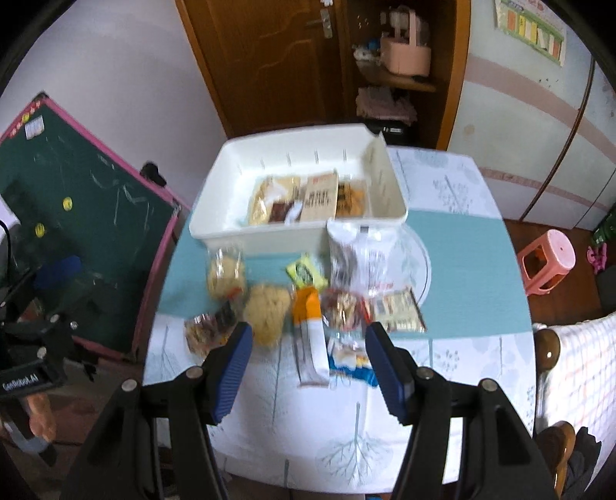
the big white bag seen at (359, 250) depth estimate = 10.4 inches.
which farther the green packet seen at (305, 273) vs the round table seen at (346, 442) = The green packet.
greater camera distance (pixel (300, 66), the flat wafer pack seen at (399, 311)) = Pixel (300, 66).
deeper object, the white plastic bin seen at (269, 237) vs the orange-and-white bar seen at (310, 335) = The white plastic bin.
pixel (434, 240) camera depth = 13.5 inches.
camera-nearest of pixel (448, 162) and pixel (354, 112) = Pixel (448, 162).
